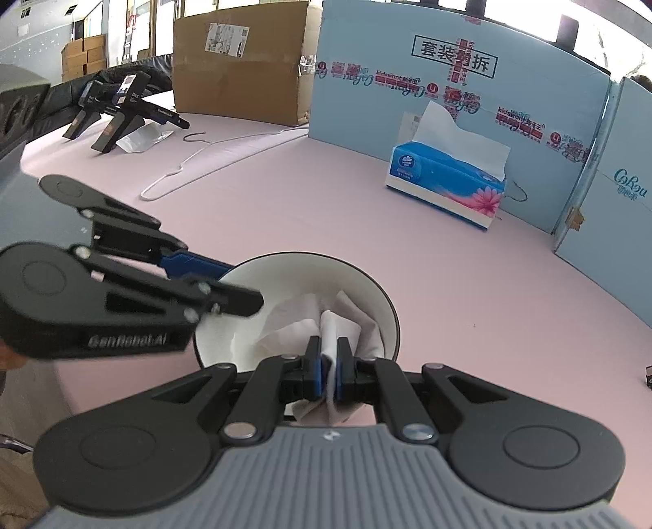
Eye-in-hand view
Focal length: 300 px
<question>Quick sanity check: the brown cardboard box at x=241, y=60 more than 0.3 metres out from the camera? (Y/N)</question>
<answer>Y</answer>
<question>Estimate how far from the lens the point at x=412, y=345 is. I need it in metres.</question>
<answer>Around 0.221 metres</answer>
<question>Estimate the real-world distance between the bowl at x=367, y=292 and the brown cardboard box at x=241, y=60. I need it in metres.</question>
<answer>Around 0.653 metres</answer>
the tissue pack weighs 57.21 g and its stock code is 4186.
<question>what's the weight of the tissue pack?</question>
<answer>57.21 g</answer>
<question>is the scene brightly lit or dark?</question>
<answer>it's brightly lit, with strong light coming in at the top.</answer>
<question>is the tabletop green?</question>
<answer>no, the tabletop is pink.</answer>
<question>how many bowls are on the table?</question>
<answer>there's one bowl on the table.</answer>
